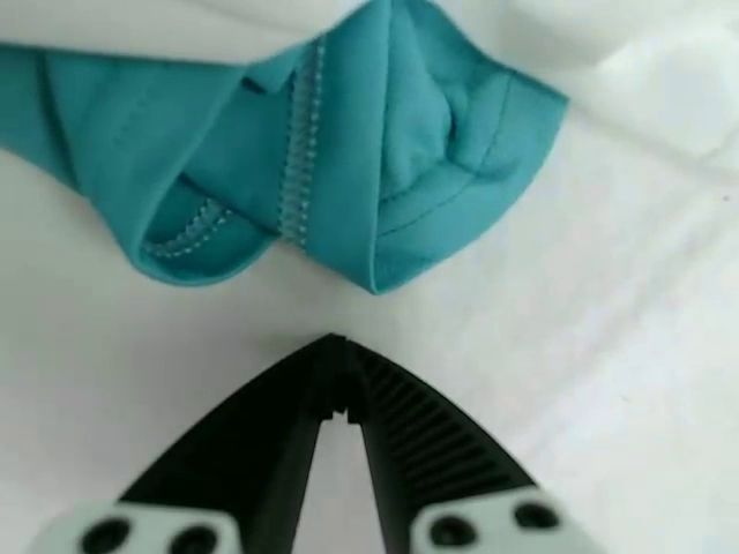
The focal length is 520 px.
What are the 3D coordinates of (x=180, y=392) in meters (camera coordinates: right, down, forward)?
(-0.044, 0.027, 0.122)

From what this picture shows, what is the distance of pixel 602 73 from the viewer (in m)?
0.093

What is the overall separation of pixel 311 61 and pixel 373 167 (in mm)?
22

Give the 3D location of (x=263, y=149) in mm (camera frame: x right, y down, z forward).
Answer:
(-20, -24, 98)

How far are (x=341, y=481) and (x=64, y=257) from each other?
0.081 metres

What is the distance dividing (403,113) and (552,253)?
0.042 meters

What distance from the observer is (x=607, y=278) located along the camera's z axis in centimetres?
10.9

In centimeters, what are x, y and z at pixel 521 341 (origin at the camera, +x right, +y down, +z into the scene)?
(3.3, 1.4, 11.3)

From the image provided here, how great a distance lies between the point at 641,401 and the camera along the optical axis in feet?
0.378

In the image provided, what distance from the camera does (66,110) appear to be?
8.2 cm

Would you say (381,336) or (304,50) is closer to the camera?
(304,50)

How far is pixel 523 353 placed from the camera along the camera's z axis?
0.374ft

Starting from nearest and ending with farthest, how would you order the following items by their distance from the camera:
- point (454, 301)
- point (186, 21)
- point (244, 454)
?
1. point (186, 21)
2. point (244, 454)
3. point (454, 301)

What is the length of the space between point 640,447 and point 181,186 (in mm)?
114

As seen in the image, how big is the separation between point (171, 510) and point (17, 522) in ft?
0.297

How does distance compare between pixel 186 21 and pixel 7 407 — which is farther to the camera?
pixel 7 407

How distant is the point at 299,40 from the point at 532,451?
0.324ft

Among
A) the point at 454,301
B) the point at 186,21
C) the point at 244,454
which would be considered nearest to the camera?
the point at 186,21

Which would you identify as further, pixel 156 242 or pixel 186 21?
pixel 156 242

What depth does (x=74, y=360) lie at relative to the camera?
0.121m

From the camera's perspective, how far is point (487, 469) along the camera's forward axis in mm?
86

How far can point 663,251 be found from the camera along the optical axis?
0.350 feet

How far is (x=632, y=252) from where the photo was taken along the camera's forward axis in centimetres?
10.7
